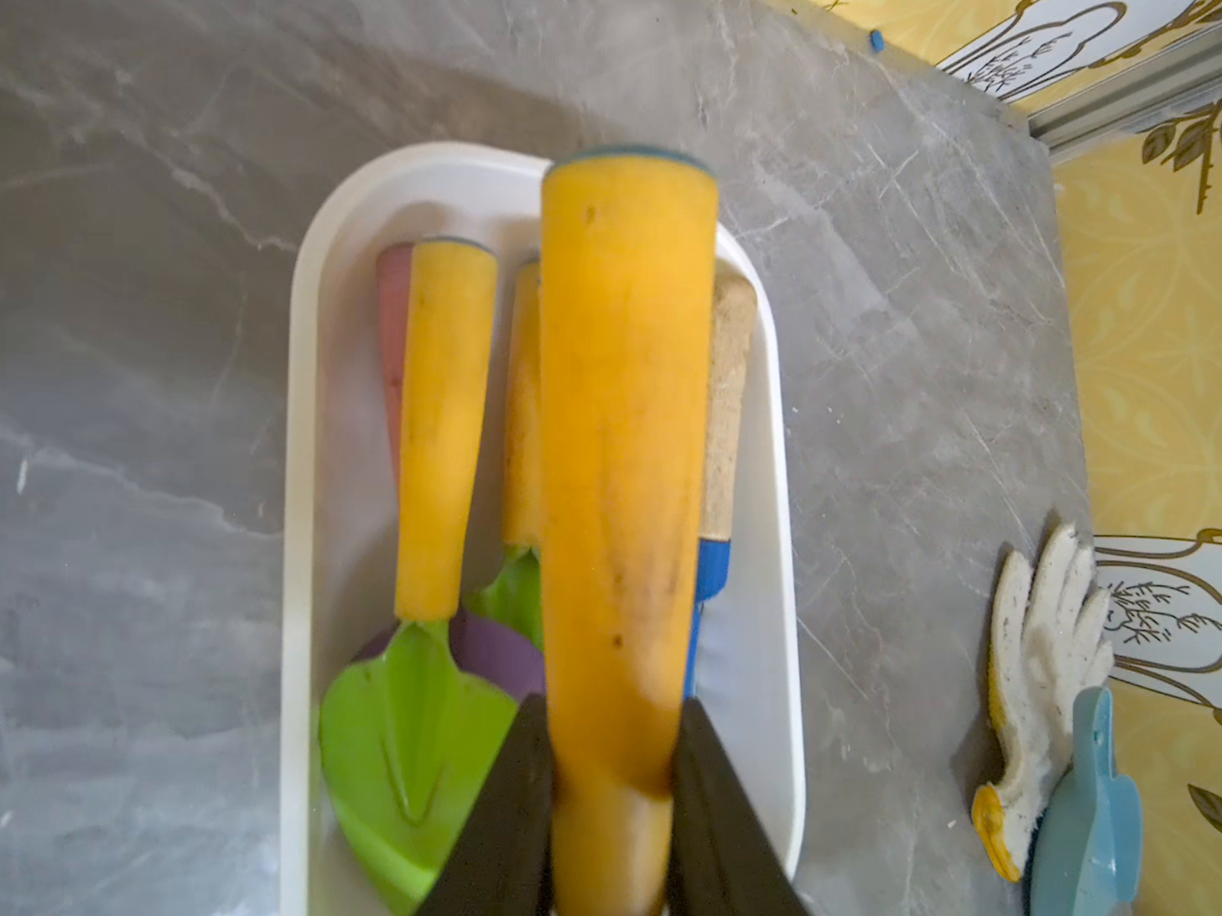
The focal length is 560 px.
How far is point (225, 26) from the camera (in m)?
0.192
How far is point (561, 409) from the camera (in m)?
0.069
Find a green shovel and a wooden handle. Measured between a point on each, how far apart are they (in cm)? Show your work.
Green shovel: at (415, 724), depth ≈ 15.4 cm
Wooden handle: at (449, 304), depth ≈ 15.8 cm
Offset across the image ≈ 10.9 cm
Depth offset = 15.8 − 15.4 = 0.4 cm
Total distance = √(offset across the image² + depth offset²) = √(10.9² + 0.4²) = 10.9 cm
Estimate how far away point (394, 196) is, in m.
0.158
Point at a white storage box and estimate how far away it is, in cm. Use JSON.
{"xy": [455, 189], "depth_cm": 16.7}
